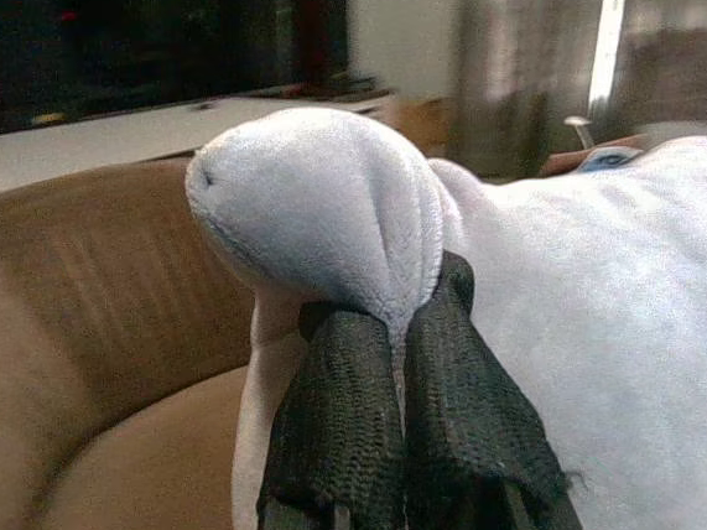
Operator: i need the depth for point (659,519)
(Unit: cm) Digits only.
Robot: 9.9
Operator: I'd like the distance from the camera to point (406,313). (Unit: cm) Digits only.
Robot: 8.4
Operator: depth of point (10,394)
(Unit: cm) Digits only.
Robot: 58.0
Operator: what's the gap in depth from point (407,213) to point (507,297)
(Unit: cm) Digits only.
Robot: 2.7
Operator: Looking at this photo, what's the depth of point (702,322) (cm)? Digits only.
Robot: 12.3
Operator: Is the camera more than 4 cm away from point (473,382)?
Robot: yes
